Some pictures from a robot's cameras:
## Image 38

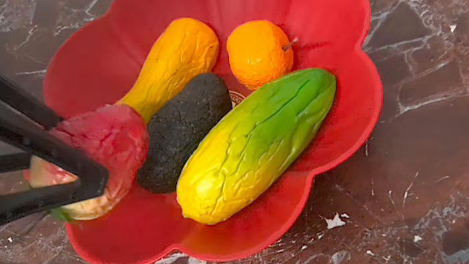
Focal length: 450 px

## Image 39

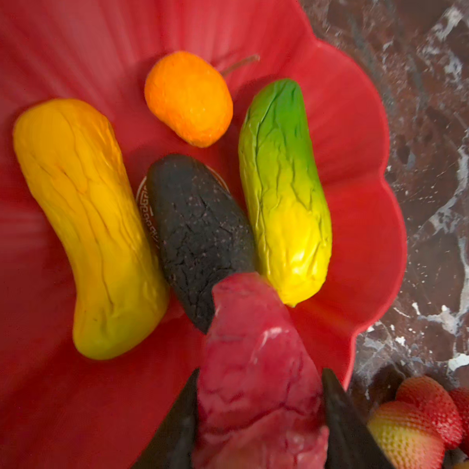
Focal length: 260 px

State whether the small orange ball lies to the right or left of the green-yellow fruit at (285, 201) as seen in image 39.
Left
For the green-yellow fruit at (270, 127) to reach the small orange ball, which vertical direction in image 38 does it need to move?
Up
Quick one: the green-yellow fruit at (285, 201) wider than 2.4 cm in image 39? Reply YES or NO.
YES
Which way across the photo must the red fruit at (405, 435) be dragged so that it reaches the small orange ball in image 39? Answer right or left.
Left
